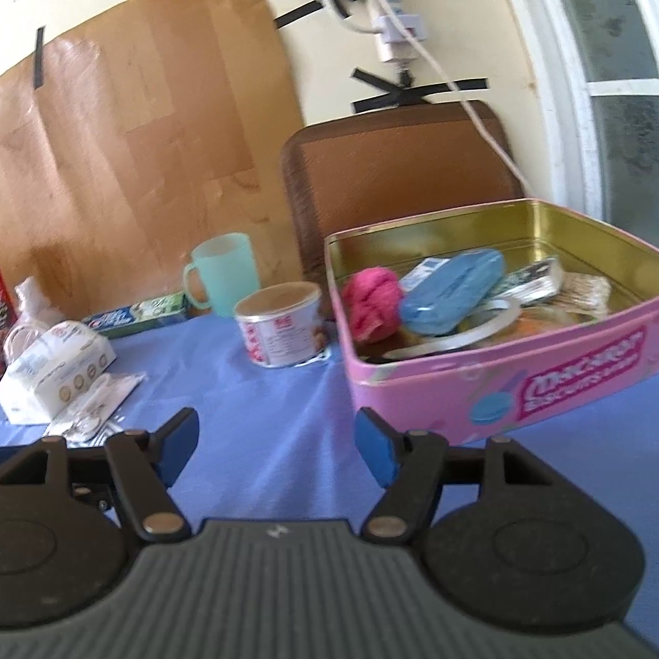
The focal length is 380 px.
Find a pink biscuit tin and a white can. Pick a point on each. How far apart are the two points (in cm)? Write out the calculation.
Pink biscuit tin: pixel (469, 394), depth ≈ 18.5 cm
White can: pixel (278, 319), depth ≈ 33.2 cm
Difference in the image plane ≈ 11.2 cm
Depth difference = 33.2 − 18.5 = 14.7 cm
Total distance = √(difference in the image plane² + depth difference²) = √(11.2² + 14.7²) = 18.5 cm
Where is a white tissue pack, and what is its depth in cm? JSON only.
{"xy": [61, 364], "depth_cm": 39.4}
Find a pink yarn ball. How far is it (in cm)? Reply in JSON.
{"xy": [371, 294], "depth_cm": 32.2}
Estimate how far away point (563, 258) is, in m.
0.363
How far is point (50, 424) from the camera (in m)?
0.345
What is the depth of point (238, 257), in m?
0.489
